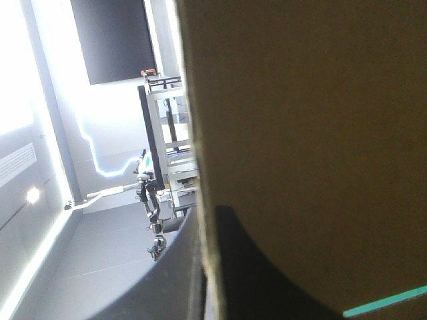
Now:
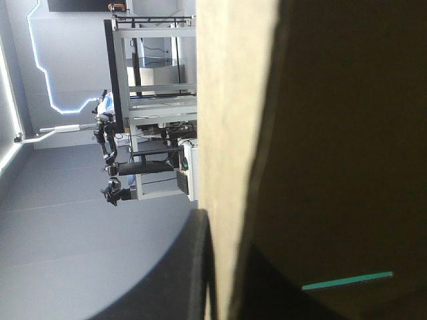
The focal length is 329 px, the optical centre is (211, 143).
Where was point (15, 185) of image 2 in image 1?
[67, 251]
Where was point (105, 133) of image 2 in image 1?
[147, 191]
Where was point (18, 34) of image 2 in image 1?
[63, 109]
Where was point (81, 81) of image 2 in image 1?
[121, 144]
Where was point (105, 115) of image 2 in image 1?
[146, 174]
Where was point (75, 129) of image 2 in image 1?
[119, 191]
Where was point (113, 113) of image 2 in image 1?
[152, 171]
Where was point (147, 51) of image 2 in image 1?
[180, 108]
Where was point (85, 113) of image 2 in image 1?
[127, 174]
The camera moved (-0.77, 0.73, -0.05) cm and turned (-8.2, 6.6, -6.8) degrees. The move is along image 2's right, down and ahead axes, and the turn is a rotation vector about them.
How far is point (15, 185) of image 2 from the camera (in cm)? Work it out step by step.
Match in image 1: (67, 251)
Lens distortion: small
With the camera's turn undone = (67, 251) rotated by (8.2, -6.6, 6.8) degrees = (15, 186)
Parallax in y = 186 - 185 = 1 px, too small to triangulate
Estimated depth ≈ 372.6 cm
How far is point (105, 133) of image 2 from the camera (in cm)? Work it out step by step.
Match in image 1: (147, 191)
Lens distortion: small
With the camera's turn undone = (147, 191) rotated by (8.2, -6.6, 6.8) degrees = (105, 134)
Parallax in y = 134 - 133 = 1 px, too small to triangulate
Estimated depth ≈ 239.0 cm
